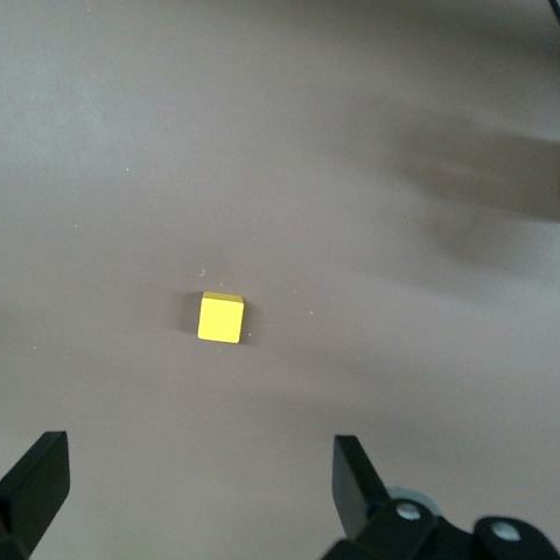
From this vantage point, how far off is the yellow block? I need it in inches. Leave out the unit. 21.1
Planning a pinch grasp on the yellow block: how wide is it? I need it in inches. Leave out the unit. 2.0
